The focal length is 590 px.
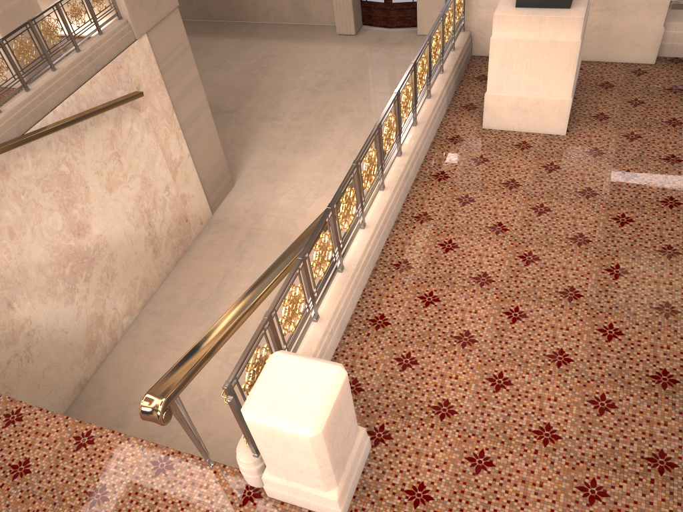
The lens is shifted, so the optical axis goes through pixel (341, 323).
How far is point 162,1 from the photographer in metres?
7.67

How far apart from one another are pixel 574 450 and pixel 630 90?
3777mm

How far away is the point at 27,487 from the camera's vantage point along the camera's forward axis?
11.1 feet

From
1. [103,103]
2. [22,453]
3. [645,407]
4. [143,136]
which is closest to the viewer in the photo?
[645,407]

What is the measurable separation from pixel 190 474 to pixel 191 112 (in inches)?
270

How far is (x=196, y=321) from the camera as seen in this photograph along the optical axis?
8.22 meters

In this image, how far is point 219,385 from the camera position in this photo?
744 cm

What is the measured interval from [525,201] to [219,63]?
11.1 meters

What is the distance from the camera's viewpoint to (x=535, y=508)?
295 cm

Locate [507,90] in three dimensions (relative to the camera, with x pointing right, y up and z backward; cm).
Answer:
(138, 193, -487)

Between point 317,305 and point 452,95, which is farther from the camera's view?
point 452,95

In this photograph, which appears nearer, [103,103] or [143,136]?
[103,103]

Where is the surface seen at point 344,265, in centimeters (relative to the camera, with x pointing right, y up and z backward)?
(2, 39, -390)

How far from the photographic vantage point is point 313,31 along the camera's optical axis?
1395 centimetres

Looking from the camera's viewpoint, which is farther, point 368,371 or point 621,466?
point 368,371

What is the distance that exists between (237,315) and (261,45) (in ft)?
40.8

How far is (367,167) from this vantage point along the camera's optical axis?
3.93 meters

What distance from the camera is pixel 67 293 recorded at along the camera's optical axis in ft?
23.4

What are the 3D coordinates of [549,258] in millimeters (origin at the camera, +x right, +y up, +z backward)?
(1436, 450, -4062)

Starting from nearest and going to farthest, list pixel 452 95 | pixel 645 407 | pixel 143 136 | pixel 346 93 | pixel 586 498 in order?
pixel 586 498 < pixel 645 407 < pixel 452 95 < pixel 143 136 < pixel 346 93

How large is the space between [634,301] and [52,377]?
21.1 ft

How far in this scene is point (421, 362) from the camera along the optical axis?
362cm

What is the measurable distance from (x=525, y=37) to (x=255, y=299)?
3039 millimetres
